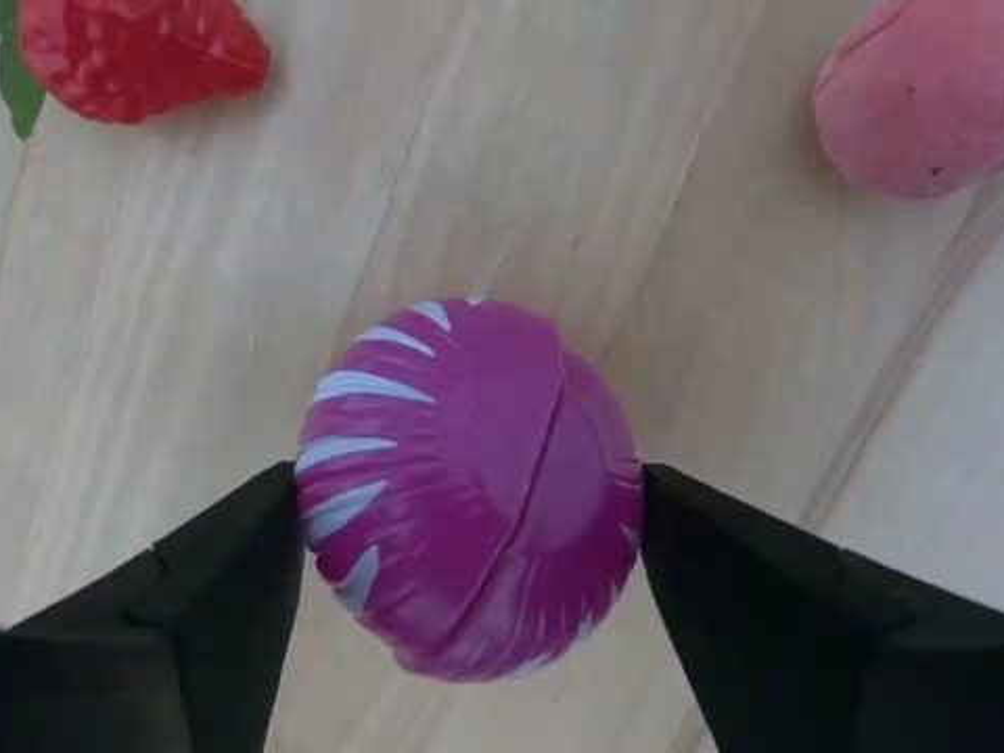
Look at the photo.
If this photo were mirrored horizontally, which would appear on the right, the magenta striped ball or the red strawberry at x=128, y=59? the red strawberry
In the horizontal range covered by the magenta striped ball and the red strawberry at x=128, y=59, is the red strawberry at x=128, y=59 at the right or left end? left
